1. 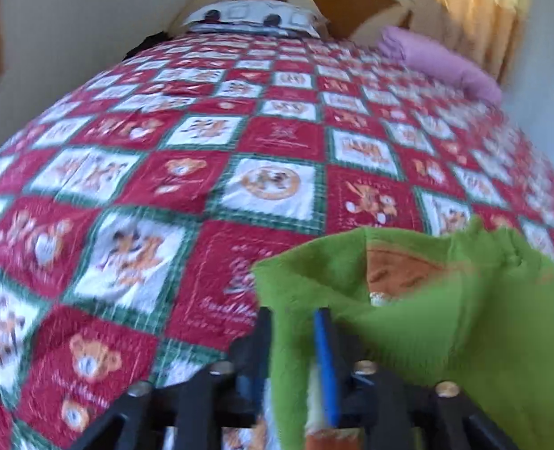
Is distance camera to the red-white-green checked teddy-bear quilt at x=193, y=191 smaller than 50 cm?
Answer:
Yes
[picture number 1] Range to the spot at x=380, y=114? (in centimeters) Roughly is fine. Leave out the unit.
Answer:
41
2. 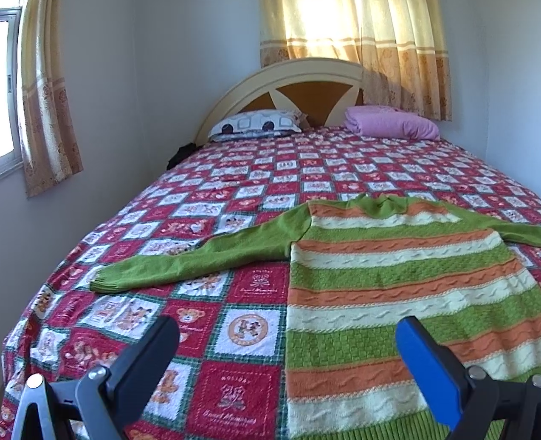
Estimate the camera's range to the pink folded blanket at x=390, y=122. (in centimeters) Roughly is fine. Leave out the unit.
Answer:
130
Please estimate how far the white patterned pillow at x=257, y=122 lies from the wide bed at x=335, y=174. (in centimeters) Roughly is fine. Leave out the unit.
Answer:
95
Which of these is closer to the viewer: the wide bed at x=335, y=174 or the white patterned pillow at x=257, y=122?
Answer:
wide bed
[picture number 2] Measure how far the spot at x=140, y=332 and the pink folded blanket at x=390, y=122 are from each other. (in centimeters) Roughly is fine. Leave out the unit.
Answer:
150
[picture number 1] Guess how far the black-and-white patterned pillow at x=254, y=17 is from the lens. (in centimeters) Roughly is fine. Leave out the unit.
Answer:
94
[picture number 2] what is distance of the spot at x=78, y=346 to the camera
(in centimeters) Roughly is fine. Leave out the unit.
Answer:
27
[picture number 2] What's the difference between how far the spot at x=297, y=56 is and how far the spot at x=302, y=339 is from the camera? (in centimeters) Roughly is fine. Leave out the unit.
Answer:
139
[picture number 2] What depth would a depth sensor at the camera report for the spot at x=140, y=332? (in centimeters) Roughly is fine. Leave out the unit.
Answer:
30
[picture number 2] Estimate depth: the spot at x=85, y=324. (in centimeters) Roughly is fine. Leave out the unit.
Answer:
30
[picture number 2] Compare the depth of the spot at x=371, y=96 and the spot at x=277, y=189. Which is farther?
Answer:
spot at x=371, y=96
